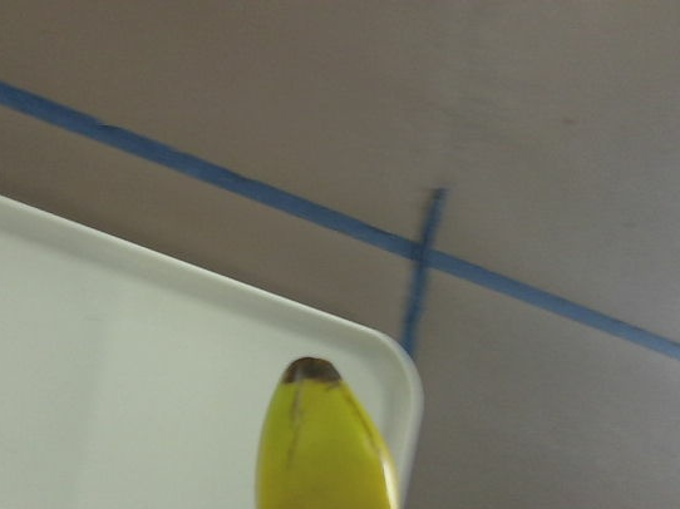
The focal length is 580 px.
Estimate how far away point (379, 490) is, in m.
0.123
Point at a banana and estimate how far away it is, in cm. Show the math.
Position in the image: (326, 489)
Edge pixels: (256, 481), (395, 478)
Span in pixels = √((395 - 256)² + (481 - 478)²) = 139 px
Actual span ≈ 3.1 cm
Depth = focal length × actual span / span in pixels = 580 × 3.1 / 139 = 12.9 cm
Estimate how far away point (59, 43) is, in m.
0.253
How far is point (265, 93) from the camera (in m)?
0.283
